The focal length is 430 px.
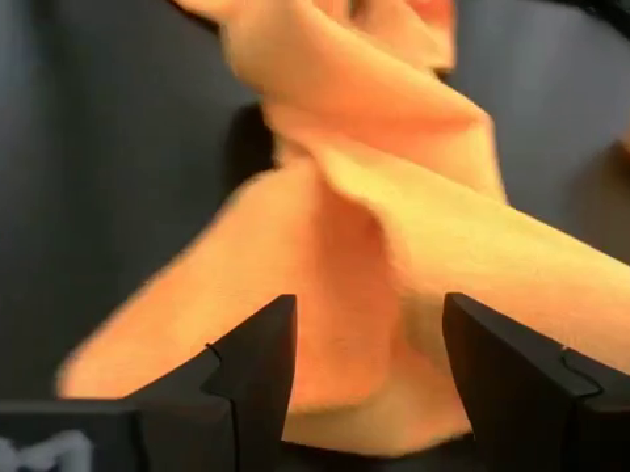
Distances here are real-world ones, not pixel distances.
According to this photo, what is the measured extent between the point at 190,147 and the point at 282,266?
0.10 meters

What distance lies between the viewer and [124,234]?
17.3 centimetres

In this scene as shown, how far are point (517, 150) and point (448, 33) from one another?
0.490 ft

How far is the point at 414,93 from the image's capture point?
0.19 meters

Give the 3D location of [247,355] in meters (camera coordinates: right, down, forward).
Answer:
(-0.011, 0.020, 0.071)

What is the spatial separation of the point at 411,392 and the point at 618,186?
23.8 centimetres

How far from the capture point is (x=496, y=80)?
346 mm

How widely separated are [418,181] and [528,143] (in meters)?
0.17

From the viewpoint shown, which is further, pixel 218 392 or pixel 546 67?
pixel 546 67

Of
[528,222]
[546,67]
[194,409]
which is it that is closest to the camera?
[194,409]

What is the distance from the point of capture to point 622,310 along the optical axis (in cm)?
12.2

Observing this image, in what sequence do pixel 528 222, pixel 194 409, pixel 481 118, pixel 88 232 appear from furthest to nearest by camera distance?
pixel 481 118 → pixel 88 232 → pixel 528 222 → pixel 194 409

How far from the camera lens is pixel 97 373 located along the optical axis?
12.9 centimetres

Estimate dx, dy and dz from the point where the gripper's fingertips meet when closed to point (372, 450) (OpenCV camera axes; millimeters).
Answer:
(4, 49, 24)

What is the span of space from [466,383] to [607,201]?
23.5cm

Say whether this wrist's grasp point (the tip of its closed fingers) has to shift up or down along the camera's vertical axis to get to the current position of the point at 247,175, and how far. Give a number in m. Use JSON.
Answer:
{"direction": "up", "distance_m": 0.049}

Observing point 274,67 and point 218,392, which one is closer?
point 218,392

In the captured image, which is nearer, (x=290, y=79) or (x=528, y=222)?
(x=528, y=222)

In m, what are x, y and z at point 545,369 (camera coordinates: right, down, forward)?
(0.036, 0.021, 0.064)

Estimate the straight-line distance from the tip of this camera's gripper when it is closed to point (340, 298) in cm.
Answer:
4.0

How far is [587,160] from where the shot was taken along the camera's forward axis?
0.950ft

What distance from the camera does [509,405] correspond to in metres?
0.07

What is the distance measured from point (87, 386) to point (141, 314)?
1.05 inches

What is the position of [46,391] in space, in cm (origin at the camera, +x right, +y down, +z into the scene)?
(-8.1, 4.7, 12.9)

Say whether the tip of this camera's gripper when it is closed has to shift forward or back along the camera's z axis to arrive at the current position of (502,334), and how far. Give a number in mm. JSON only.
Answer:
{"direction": "back", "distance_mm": 31}

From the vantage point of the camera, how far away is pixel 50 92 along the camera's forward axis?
22.3 cm

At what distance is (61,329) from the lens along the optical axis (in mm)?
142
